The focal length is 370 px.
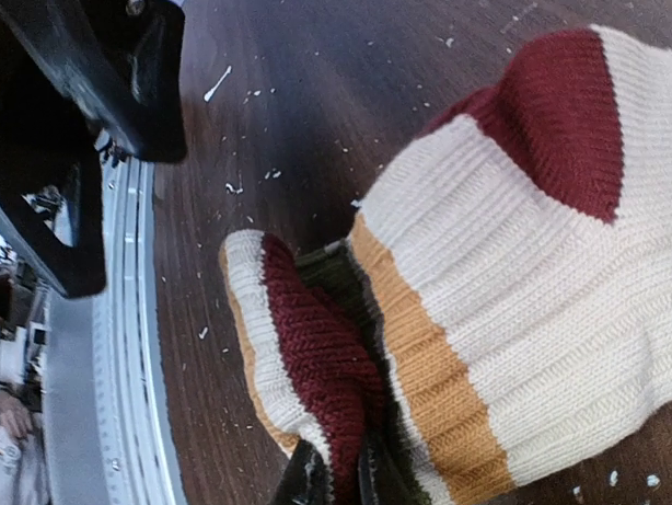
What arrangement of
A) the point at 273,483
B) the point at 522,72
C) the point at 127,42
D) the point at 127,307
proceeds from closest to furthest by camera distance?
the point at 522,72 → the point at 127,42 → the point at 273,483 → the point at 127,307

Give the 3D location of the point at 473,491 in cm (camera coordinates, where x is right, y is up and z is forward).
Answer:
(3.3, -5.7, 7.2)

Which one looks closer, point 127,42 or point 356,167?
point 127,42

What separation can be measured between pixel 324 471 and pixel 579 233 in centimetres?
7.6

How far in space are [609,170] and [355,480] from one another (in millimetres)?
87

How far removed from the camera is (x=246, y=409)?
0.141m

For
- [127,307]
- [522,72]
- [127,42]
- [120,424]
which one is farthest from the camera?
[127,307]

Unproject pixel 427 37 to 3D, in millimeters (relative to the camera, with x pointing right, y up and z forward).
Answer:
(35, 82, 123)

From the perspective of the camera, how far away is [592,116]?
0.206ft

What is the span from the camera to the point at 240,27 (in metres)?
0.245

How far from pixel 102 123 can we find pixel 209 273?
0.124m

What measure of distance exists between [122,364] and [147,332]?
0.052 meters

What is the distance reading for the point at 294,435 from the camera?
83 mm

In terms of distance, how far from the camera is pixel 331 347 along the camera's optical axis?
89mm

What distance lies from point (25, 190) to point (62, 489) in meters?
0.508

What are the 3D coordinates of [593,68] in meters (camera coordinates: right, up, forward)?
(0.055, 0.039, 0.060)

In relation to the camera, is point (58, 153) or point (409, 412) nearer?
point (409, 412)

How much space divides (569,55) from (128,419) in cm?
29.7

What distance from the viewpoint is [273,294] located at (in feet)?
0.300

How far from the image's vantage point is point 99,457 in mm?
243

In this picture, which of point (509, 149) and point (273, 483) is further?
point (273, 483)

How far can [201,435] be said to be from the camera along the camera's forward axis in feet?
0.517

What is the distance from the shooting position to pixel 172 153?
0.074 meters
